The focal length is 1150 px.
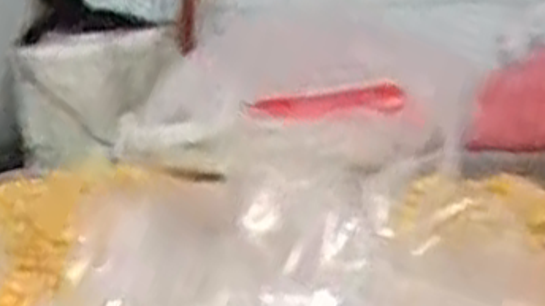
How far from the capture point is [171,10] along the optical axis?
9.328 feet

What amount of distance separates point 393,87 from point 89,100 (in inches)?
37.65

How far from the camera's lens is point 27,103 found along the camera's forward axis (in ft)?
8.396

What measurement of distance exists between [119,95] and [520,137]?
1.199 metres

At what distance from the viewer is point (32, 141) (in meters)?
2.598

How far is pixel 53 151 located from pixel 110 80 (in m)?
0.218

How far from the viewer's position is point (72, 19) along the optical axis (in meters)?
2.707

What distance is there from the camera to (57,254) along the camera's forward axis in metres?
1.127

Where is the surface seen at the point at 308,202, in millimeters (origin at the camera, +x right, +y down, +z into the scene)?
(28, 39, 926)

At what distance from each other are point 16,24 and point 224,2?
0.538m

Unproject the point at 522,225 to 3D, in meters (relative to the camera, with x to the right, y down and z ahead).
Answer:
(0.199, 0.058, 0.932)

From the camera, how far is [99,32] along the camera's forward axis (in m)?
2.711

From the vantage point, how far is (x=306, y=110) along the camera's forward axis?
1.888m

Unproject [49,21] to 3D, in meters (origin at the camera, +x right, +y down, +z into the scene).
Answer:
(-0.543, -0.321, 2.786)

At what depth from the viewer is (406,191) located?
45.46 inches

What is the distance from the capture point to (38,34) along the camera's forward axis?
2.803 meters

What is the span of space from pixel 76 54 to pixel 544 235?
1822 mm
